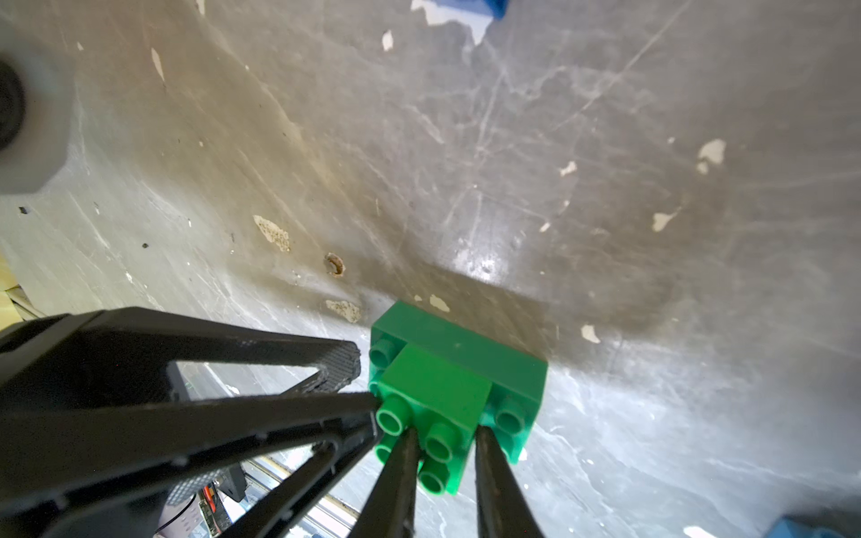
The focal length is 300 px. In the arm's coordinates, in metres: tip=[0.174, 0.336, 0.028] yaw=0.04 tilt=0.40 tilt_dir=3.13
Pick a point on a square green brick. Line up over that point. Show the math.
Square green brick: pixel (437, 386)
Spot straight below the gripper: (442, 443)
Gap right in the picture ≈ -0.002 m
Gap up in the picture ≈ 0.018 m
Picture right, in the arm's axes = (cos(yaw), sin(yaw)) = (cos(0.04), sin(0.04)) = (0.999, 0.040)
Picture up, in the arm's axes = (-sin(yaw), cos(yaw)) = (-0.040, 0.999)
Move = gap right × picture right + gap up × picture up = -0.002 × (0.999, 0.040) + 0.018 × (-0.040, 0.999) = (-0.003, 0.018) m
Goal = tip + move = (0.174, 0.336) + (-0.003, 0.018) = (0.171, 0.354) m
Length of the move = √((-0.003)² + 0.018²) = 0.018 m
Lined up to begin with (within 0.02 m)? 0.018 < 0.02, so yes
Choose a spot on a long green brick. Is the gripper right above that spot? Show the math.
Long green brick: pixel (461, 345)
Spot straight below the gripper: (442, 443)
Gap right in the picture ≈ -0.001 m
Gap up in the picture ≈ 0.022 m
Picture right, in the arm's axes = (cos(yaw), sin(yaw)) = (cos(0.04), sin(0.04)) = (0.999, 0.040)
Picture up, in the arm's axes = (-sin(yaw), cos(yaw)) = (-0.040, 0.999)
Move = gap right × picture right + gap up × picture up = -0.001 × (0.999, 0.040) + 0.022 × (-0.040, 0.999) = (-0.002, 0.022) m
Goal = tip + move = (0.174, 0.336) + (-0.002, 0.022) = (0.172, 0.358) m
Length of the move = √((-0.002)² + 0.022²) = 0.022 m
Lined up (within 0.02 m)? 0.022 ≥ 0.02, so no
